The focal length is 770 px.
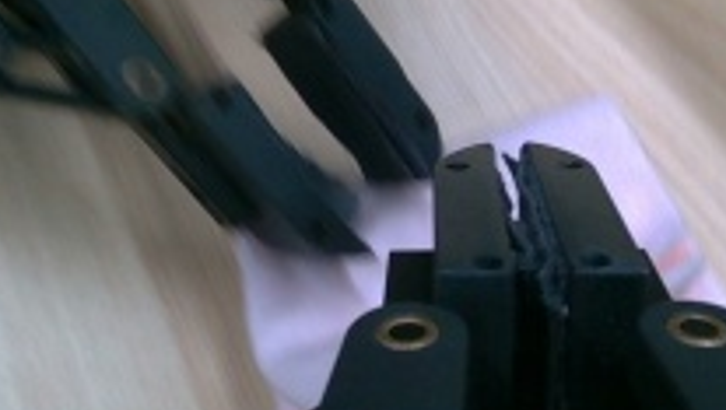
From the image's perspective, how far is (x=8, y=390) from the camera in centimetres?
14.6

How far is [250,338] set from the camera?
0.149 meters

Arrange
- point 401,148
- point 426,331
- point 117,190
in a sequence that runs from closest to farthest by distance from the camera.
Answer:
1. point 426,331
2. point 401,148
3. point 117,190

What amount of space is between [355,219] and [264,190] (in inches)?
0.82

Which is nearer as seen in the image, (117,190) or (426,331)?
(426,331)

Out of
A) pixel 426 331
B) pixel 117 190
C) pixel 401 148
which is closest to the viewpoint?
pixel 426 331

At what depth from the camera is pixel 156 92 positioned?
119 mm

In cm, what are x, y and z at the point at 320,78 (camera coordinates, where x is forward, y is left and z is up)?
(14.1, 0.7, 2.3)

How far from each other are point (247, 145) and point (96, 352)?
0.053 meters

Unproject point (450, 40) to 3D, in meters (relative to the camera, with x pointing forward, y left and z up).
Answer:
(0.183, -0.022, 0.040)

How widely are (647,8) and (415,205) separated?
91mm

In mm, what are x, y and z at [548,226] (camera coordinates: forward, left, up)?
(75, -19, -2)

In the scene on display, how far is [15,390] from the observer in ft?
0.478

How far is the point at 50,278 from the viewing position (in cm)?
15.5

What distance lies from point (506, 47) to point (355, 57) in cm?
6.0

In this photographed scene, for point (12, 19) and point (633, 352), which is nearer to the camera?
point (633, 352)

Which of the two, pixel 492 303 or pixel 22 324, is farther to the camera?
pixel 22 324

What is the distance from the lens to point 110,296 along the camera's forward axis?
0.505 ft

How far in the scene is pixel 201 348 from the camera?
0.149 m

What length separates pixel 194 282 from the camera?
155 millimetres

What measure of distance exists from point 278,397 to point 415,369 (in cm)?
8.4

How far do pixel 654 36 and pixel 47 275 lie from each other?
0.148m

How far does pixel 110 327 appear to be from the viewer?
15.1cm
